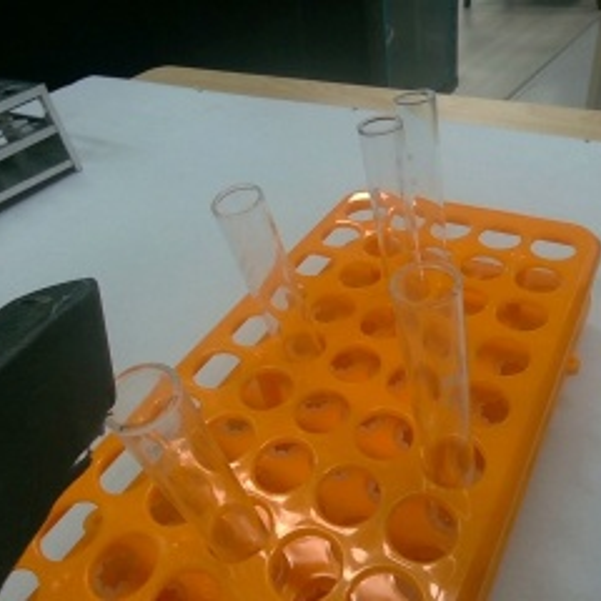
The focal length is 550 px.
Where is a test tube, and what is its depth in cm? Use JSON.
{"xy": [156, 419], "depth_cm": 10.1}
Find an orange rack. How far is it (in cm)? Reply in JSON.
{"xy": [384, 537], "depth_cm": 14.0}
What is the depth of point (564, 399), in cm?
22.6
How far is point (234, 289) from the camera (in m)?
0.310
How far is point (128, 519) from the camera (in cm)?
15.5
